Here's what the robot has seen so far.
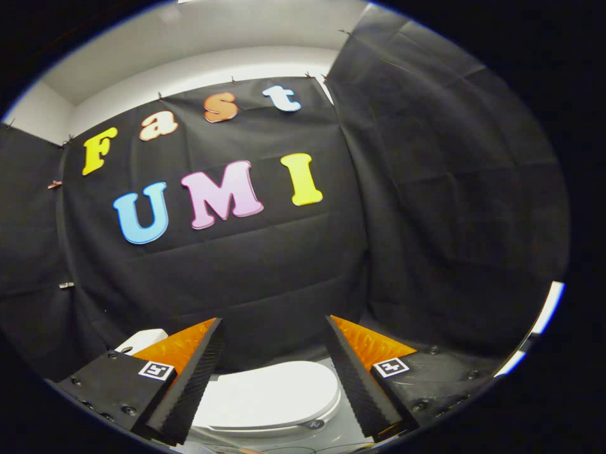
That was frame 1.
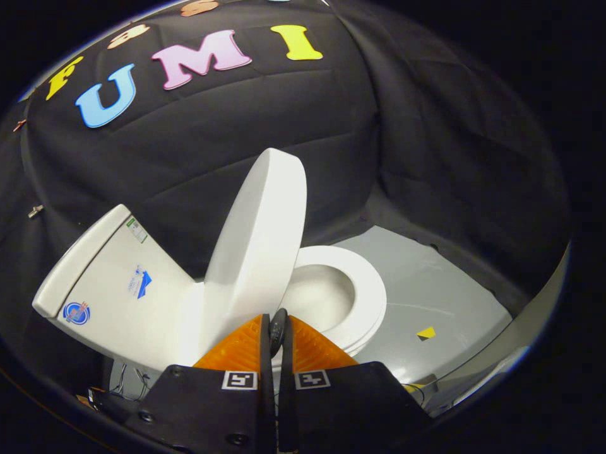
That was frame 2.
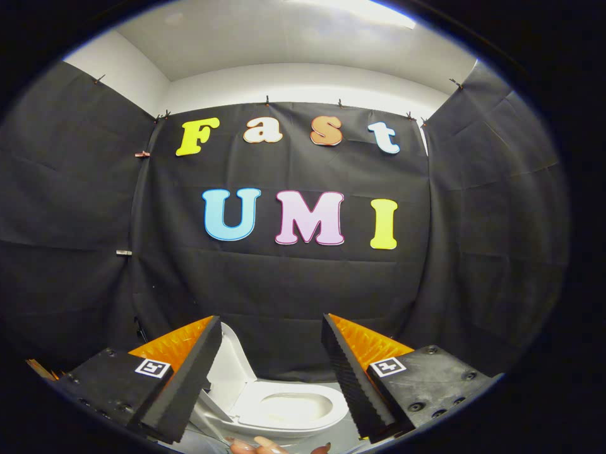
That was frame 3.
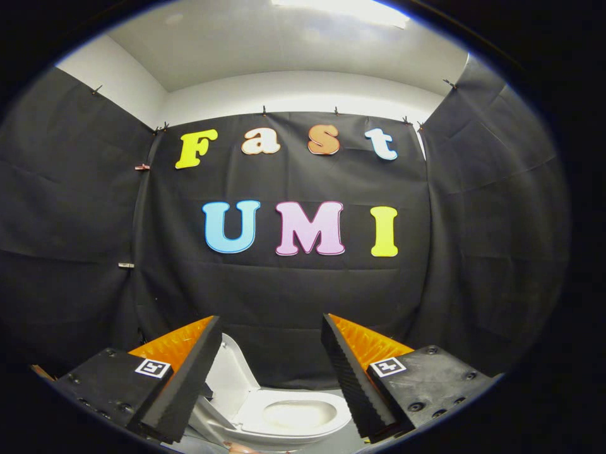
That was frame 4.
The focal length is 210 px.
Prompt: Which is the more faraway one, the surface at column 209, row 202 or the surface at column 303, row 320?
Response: surface at column 209, row 202

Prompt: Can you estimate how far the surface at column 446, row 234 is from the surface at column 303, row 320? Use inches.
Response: 38.1

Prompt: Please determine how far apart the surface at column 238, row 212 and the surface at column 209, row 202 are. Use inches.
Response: 7.8

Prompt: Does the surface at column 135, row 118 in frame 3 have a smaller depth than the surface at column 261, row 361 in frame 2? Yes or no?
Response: No

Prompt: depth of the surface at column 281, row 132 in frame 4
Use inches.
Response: 52.6

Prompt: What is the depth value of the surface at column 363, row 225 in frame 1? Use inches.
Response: 44.4

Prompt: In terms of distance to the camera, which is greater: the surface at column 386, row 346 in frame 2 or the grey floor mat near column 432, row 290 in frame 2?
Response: grey floor mat near column 432, row 290 in frame 2

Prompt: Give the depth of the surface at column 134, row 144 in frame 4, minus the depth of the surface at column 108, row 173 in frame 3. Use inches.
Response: 9.0

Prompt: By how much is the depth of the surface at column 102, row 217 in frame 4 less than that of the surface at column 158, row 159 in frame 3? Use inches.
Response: 13.7

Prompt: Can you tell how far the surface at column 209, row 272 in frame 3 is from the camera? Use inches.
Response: 38.0

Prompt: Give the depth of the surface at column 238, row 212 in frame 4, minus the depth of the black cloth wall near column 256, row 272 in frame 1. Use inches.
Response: 7.1

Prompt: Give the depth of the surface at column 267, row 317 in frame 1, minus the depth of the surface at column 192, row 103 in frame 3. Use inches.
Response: -16.9

